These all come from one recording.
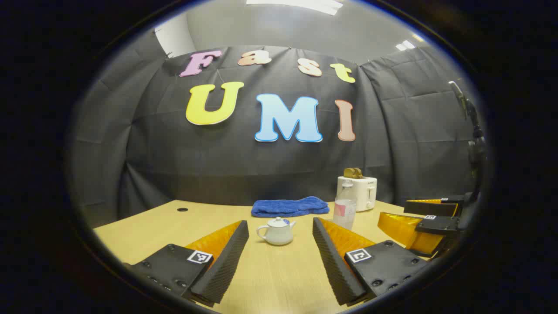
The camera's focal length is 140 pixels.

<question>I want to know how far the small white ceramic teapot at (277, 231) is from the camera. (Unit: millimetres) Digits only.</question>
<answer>329</answer>
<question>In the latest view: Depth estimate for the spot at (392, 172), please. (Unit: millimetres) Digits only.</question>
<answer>704</answer>
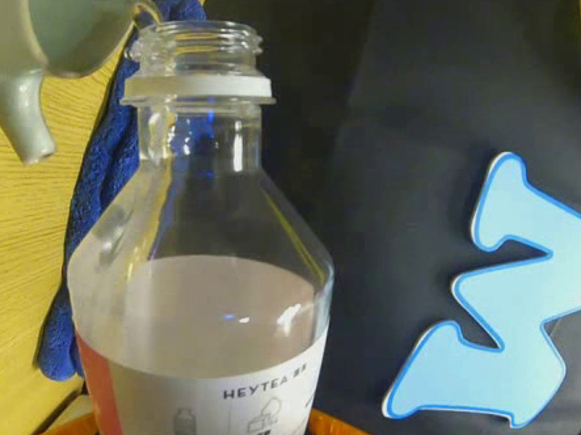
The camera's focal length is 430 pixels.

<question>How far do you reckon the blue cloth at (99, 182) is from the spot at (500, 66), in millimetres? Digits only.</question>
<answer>422</answer>
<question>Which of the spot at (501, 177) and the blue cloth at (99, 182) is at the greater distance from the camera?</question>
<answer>spot at (501, 177)</answer>
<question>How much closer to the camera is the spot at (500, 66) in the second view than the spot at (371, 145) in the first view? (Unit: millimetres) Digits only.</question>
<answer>388</answer>
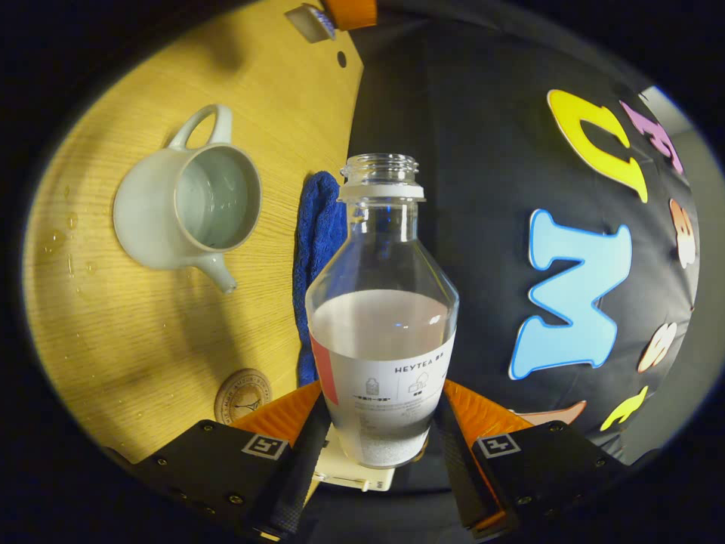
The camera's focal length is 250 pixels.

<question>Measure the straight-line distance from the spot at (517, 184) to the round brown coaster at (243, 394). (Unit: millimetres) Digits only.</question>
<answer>512</answer>
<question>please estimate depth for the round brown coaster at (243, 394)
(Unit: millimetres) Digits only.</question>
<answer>186</answer>
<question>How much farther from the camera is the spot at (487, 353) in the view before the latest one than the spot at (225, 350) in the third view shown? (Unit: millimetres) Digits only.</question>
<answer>273</answer>
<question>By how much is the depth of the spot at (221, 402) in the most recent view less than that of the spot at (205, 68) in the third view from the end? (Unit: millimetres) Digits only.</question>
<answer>561</answer>
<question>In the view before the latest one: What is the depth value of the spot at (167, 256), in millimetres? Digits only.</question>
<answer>68</answer>
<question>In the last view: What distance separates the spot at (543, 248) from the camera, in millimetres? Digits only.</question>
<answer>328</answer>
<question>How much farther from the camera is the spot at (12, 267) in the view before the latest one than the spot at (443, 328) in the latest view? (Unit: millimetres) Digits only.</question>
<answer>128</answer>
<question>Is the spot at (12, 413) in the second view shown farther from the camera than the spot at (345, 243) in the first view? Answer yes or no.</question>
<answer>Yes.</answer>
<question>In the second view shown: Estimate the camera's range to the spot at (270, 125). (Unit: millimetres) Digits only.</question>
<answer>399</answer>
